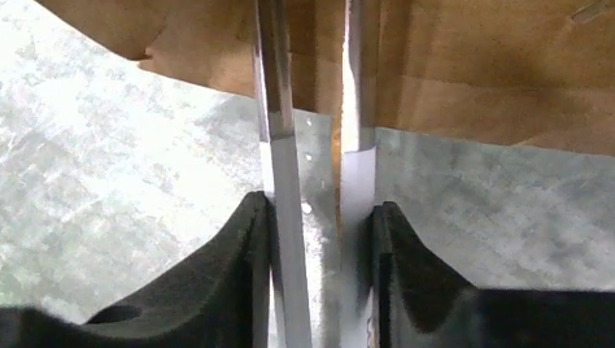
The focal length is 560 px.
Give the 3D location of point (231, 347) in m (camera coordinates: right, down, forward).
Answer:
(-0.011, 0.025, 0.083)

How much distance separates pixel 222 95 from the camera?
180mm

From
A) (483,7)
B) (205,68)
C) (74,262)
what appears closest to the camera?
(483,7)

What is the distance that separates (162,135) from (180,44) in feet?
0.100

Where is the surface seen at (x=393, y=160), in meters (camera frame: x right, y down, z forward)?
(0.026, -0.004, 0.165)

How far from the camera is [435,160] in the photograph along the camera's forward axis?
16.1cm

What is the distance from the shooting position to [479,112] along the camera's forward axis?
0.508ft

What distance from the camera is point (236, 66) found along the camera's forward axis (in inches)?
6.88

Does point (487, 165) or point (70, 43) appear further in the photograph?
point (70, 43)

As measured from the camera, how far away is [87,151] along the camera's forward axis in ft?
0.647

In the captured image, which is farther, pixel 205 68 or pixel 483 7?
pixel 205 68

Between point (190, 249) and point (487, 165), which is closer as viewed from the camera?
point (487, 165)

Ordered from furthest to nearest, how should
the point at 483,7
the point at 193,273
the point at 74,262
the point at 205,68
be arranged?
the point at 74,262 > the point at 205,68 > the point at 483,7 > the point at 193,273

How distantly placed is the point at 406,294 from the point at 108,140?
5.55 inches

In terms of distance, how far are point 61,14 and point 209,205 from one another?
0.079 m

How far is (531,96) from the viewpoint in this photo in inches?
5.89

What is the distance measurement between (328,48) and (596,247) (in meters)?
0.093

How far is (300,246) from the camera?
16.1cm

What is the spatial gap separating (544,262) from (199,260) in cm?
9.9

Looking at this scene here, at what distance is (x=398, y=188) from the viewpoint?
16.5 cm

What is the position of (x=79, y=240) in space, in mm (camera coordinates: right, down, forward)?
(-78, 23, 201)

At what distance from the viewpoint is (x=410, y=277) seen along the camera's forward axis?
91 millimetres

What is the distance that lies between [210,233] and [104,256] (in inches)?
1.61
